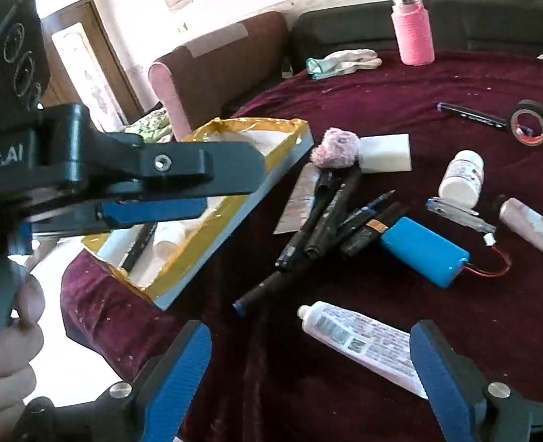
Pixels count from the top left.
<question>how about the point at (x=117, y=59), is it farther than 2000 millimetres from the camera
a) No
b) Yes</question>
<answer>b</answer>
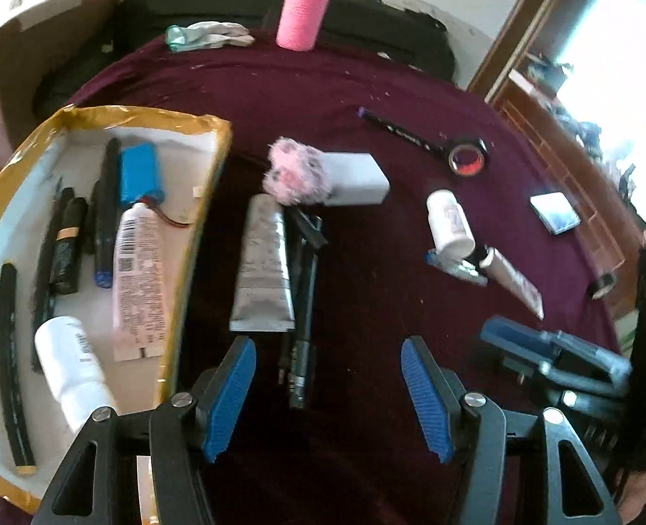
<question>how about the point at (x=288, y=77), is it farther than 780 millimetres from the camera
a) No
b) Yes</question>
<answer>a</answer>
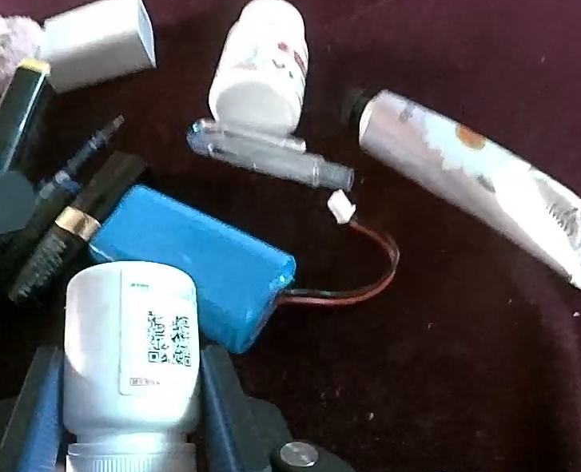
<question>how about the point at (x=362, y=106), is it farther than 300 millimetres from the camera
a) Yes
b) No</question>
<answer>b</answer>
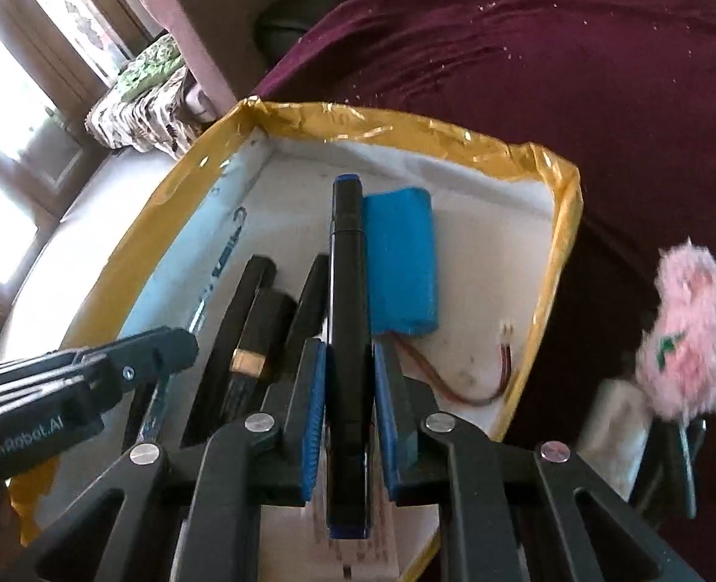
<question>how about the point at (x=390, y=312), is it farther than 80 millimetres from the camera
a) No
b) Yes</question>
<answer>b</answer>
